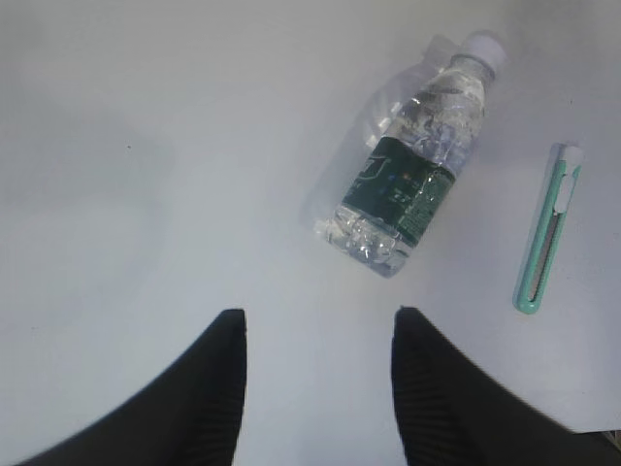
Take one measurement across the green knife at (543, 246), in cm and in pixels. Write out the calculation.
Physical size ≈ 12.8 cm
Endpoints: (524, 311), (573, 147)
Size in pixels = √((573 - 524)² + (311 - 147)²) = 171 px
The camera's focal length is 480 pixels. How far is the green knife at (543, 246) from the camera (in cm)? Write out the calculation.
Depth = focal length × physical size / size in pixels = 480 × 12.8 / 171 = 35.9 cm
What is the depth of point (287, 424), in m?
0.361
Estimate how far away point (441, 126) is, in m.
0.314
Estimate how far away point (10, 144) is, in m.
0.373
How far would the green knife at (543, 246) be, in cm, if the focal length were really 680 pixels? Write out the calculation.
Depth = focal length × physical size / size in pixels = 680 × 12.8 / 171 = 50.9 cm
